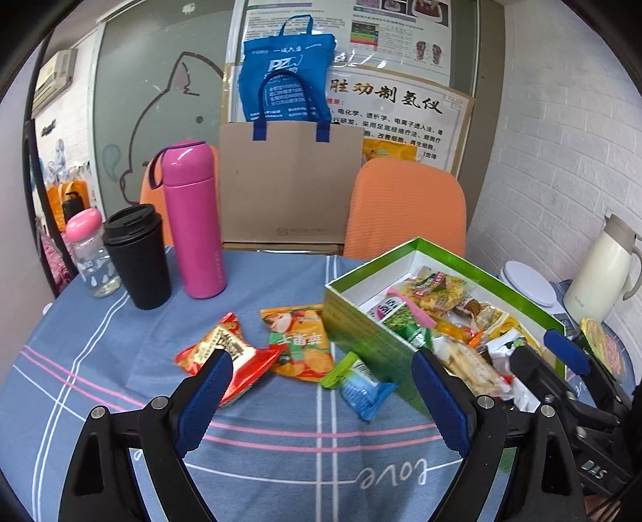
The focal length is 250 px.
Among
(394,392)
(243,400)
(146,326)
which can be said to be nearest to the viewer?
(243,400)

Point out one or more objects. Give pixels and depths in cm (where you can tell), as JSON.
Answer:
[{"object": "small bottle", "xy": [90, 253]}, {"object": "blue bag", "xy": [287, 72], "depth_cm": 54.3}, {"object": "table", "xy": [100, 361]}, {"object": "black cup", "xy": [138, 257], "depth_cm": 22.9}, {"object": "cream jug", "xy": [602, 273]}, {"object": "brown paper bag", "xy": [287, 188], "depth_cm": 67.8}]

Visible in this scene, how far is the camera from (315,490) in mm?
144

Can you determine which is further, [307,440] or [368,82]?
[368,82]

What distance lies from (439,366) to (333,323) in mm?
172

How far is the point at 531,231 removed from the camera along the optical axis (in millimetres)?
598

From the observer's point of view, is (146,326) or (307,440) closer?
(307,440)

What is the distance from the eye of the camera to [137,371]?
20.0 centimetres

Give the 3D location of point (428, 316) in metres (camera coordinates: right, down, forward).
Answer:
(0.127, 0.041, 0.275)

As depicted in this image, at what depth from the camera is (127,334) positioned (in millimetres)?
237

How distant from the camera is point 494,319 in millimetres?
281

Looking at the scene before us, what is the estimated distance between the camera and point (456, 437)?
0.062 m

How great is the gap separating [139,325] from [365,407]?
0.287 meters

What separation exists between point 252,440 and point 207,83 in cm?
113.6

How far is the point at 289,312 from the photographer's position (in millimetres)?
264

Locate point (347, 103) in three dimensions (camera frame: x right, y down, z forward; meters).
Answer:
(0.093, -0.654, 0.732)

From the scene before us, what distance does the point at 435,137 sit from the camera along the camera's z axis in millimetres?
784

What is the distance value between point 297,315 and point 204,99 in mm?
1012
